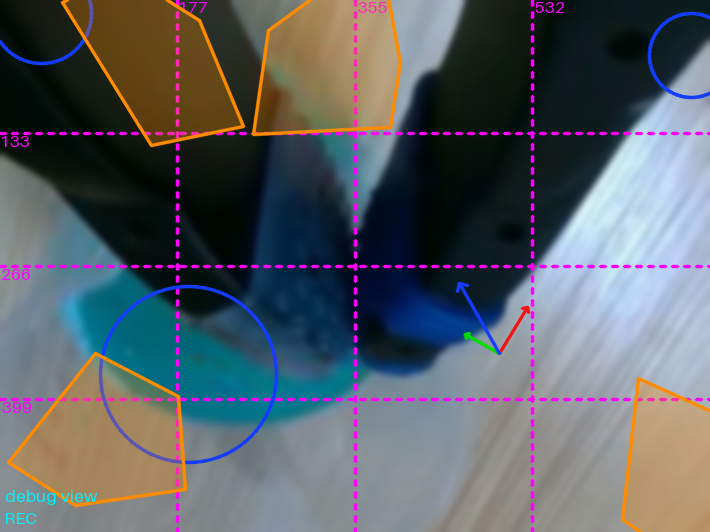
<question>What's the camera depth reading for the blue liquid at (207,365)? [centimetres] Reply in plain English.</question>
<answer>It's 23.7 cm away.</answer>
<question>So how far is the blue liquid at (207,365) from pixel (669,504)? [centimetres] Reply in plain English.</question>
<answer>~17.0 cm</answer>
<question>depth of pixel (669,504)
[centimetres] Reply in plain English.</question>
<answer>Depth: 31.0 cm.</answer>
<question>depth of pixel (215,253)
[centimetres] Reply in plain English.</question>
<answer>Maybe 9.3 cm.</answer>
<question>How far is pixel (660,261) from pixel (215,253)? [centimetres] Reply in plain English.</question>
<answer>Around 19.6 cm, point to point.</answer>
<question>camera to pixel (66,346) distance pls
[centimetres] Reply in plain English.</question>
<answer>Around 21.8 cm.</answer>
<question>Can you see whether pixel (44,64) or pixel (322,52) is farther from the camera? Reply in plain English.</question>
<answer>Pixel (322,52) is the farther one.</answer>
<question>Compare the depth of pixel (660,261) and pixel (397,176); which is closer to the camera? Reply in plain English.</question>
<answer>Pixel (397,176) is nearer.</answer>
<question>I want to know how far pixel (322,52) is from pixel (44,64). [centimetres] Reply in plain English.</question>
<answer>Around 16.6 cm.</answer>
